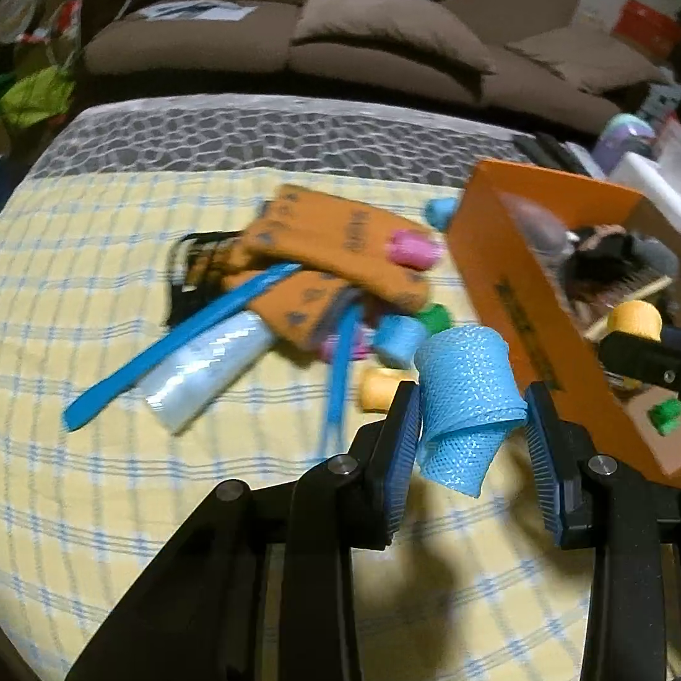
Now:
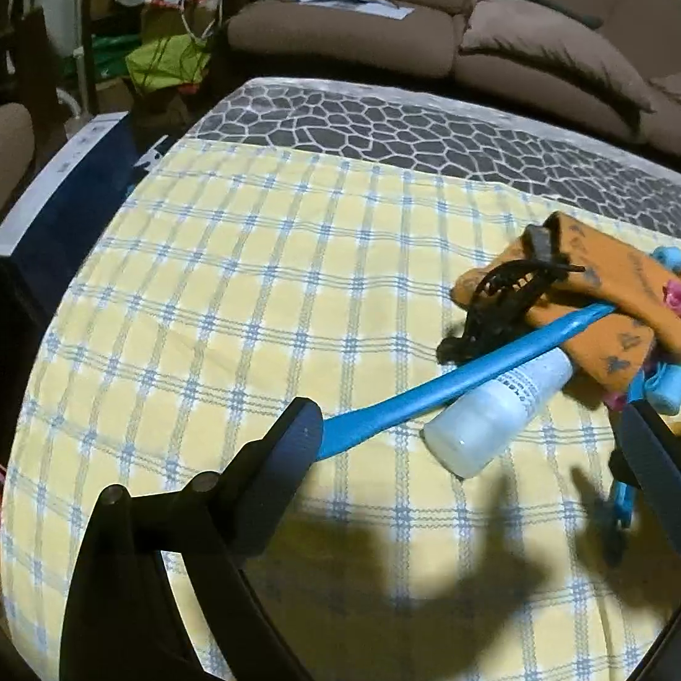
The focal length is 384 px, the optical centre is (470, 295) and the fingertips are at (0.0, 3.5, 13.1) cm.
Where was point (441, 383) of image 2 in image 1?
[150, 354]
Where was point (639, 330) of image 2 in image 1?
[328, 283]
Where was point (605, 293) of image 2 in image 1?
[283, 252]
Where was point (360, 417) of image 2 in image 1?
[100, 389]
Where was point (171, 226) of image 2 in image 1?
[8, 260]
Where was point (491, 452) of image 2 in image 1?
[187, 414]
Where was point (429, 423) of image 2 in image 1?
[141, 388]
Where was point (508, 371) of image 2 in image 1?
[196, 337]
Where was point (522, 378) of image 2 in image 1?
[204, 342]
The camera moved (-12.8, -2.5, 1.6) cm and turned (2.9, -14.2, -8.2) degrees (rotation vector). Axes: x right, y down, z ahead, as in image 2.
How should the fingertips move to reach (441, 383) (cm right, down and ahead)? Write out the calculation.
In image 1: (150, 354)
Lens distortion: too large to triangulate
Depth ≈ 18.4 cm
Right of the camera = (x - centre x) * depth / focal length = (441 - 470) * 18.4 / 384 = -1.4 cm
Down from the camera = (y - centre y) * depth / focal length = (383 - 295) * 18.4 / 384 = 4.2 cm
From the fingertips = (right, down, depth) - fingertips = (-1.4, 4.2, 18.4) - (0.0, 3.5, 13.1) = (-1.4, 0.7, 5.3) cm
Would the fingertips close on that exact spot? no
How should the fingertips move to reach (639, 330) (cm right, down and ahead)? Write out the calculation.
In image 1: (328, 283)
Lens distortion: too large to triangulate
Depth ≈ 21.1 cm
Right of the camera ≈ 10.0 cm
Down from the camera ≈ 2.1 cm
From the fingertips = (right, down, depth) - fingertips = (10.0, 2.1, 21.1) - (0.0, 3.5, 13.1) = (10.0, -1.4, 8.0) cm
Would the fingertips close on that exact spot? no
